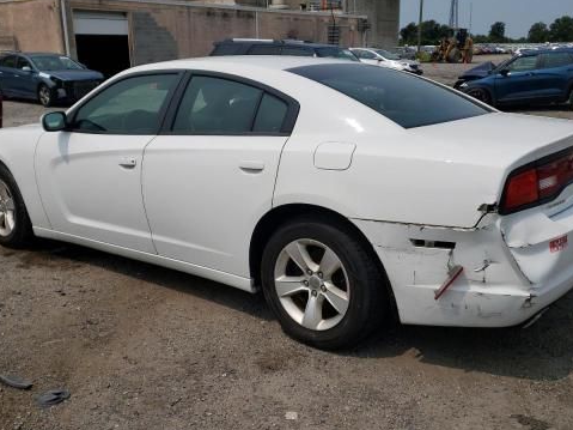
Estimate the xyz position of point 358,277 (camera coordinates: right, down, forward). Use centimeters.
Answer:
(35, 30, 306)

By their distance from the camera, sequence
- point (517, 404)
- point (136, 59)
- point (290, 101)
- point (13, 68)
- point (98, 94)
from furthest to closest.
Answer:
1. point (136, 59)
2. point (13, 68)
3. point (98, 94)
4. point (290, 101)
5. point (517, 404)

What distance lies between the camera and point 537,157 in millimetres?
2891

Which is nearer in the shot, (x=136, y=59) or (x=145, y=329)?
(x=145, y=329)

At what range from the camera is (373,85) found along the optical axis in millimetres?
3648

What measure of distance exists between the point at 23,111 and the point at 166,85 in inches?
542

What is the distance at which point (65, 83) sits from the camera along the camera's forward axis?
1706 cm

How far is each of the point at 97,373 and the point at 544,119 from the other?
2933 millimetres

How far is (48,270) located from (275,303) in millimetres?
2099

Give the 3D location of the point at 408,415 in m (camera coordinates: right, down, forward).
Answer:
(0.54, 0.88, 2.77)

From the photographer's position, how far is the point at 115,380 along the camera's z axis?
3.11 m

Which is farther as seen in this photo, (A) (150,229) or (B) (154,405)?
(A) (150,229)

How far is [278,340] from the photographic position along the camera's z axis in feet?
11.4

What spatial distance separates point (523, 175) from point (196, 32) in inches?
1145

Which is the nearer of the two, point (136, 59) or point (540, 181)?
point (540, 181)

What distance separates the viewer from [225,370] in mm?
3177

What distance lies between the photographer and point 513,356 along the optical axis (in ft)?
10.6

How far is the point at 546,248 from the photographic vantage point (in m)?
2.84

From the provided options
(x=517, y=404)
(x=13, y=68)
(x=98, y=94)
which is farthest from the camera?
(x=13, y=68)

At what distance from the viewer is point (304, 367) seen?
319 centimetres

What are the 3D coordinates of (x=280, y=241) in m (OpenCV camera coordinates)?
(-0.03, 0.14, 3.32)

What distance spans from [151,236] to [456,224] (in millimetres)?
1990

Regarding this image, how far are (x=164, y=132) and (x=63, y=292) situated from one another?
1.34 metres
